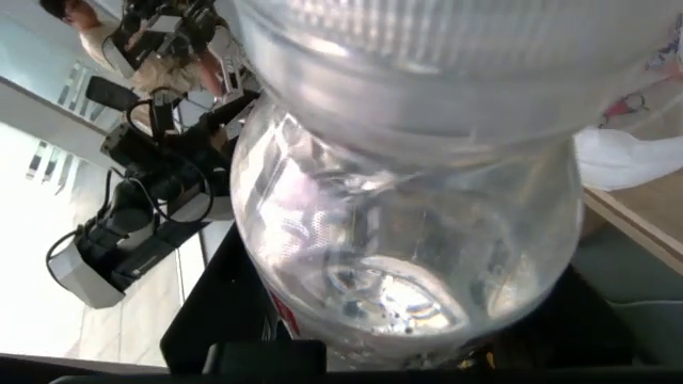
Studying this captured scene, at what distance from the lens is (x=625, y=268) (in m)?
0.990

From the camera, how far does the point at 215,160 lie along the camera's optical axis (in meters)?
0.486

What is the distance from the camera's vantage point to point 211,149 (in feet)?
1.584

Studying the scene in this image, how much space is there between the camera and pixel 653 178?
0.399 metres

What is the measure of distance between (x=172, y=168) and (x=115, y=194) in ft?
0.335

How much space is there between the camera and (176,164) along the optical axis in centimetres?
47.7

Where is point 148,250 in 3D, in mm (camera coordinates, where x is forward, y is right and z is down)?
(541, -300, 93)

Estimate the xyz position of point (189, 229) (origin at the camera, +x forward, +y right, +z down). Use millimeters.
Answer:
(535, -234, 60)

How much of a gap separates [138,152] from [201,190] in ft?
0.306

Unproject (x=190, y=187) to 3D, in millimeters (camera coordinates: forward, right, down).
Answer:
(491, -213, -5)

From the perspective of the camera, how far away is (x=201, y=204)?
0.502 metres

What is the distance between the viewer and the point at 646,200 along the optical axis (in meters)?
0.422

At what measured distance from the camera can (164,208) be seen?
1.637 feet

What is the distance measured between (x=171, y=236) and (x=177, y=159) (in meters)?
0.134

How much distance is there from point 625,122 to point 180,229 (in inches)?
25.72

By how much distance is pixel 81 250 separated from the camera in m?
0.513
